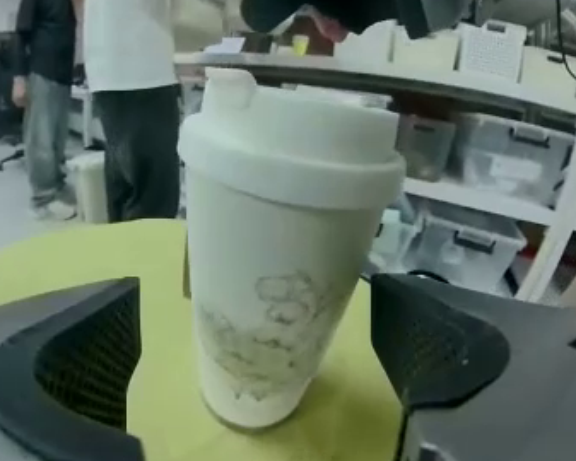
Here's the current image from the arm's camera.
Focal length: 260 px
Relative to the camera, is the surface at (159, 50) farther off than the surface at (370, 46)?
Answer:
nope
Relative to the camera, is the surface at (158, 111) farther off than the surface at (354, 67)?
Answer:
nope
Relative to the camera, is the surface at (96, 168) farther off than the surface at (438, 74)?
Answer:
yep
